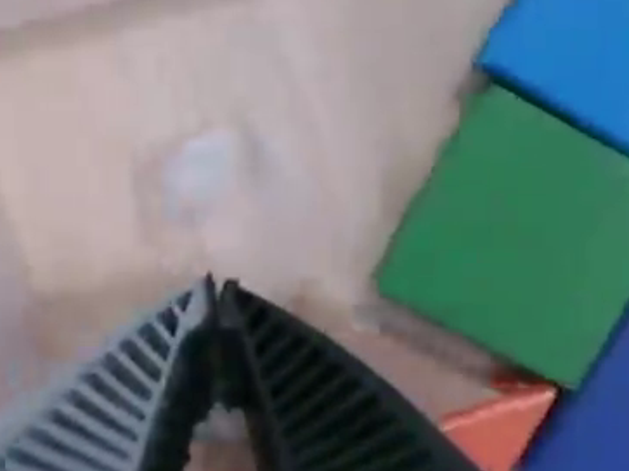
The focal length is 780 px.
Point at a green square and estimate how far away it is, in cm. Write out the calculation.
Location: (532, 231)
Opposite edges: (472, 338), (584, 135)
Apparent span = sqrt((584 - 472)^2 + (338 - 135)^2) = 232 px
Actual span: about 3.5 cm
Distance from the camera = focal length * actual span / apparent span = 780 * 3.5 / 232 = 11.8 cm
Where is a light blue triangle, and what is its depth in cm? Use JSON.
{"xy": [570, 44], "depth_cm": 11.4}
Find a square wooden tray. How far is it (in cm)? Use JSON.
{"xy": [217, 83], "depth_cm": 11.9}
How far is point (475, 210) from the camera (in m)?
0.12
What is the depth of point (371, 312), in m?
0.12
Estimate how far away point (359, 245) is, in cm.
12.3
